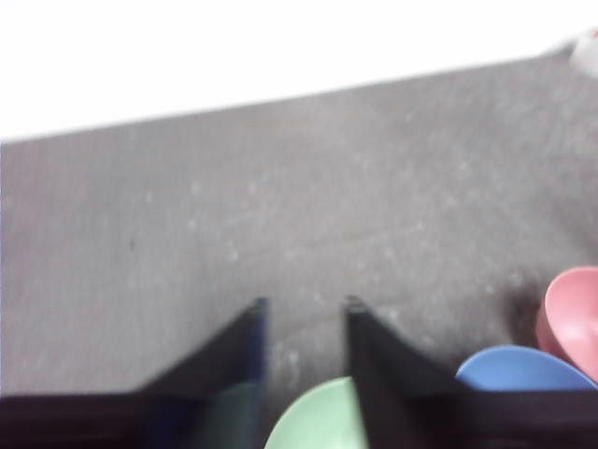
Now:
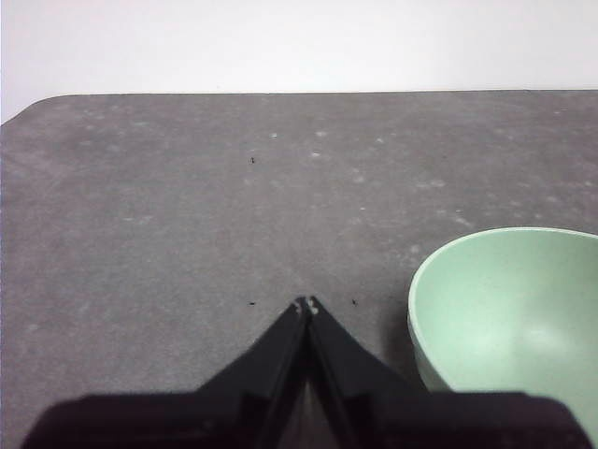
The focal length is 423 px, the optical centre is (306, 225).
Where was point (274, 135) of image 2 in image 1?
[149, 197]
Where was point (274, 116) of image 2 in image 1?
[146, 164]
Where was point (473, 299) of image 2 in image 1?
[312, 424]
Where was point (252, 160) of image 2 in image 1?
[132, 244]
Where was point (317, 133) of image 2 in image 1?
[192, 188]
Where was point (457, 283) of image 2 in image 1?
[298, 423]
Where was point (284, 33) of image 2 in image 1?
[140, 64]
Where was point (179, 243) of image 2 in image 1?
[78, 380]
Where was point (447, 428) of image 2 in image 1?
on the gripper
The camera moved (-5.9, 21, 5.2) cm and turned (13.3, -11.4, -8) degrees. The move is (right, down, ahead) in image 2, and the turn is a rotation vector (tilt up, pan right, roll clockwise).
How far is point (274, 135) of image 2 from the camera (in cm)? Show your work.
Same point in image 1: (149, 197)
Lens distortion: small
Corrected for the turn = (149, 197) rotated by (-13.3, 11.4, 8) degrees = (237, 280)
Disparity in y = 280 - 135 = 145 px
Pixels from centre = 280 - 225 = 55 px
Depth = (focal length * move down - pixels from centre * move ahead) / disparity = (423 * 21 - 55 * 5.2) / 145 = (8883 - 286) / 145 = 8597 / 145 = 59.3 cm
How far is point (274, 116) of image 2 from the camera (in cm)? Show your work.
Same point in image 1: (146, 164)
Lens distortion: small
Corrected for the turn = (146, 164) rotated by (-13.3, 11.4, 8) degrees = (240, 249)
Disparity in y = 249 - 116 = 133 px
Pixels from centre = 249 - 225 = 24 px
Depth = (focal length * move down - pixels from centre * move ahead) / disparity = (423 * 21 - 24 * 5.2) / 133 = (8883 - 124.8) / 133 = 8758.2 / 133 = 65.9 cm
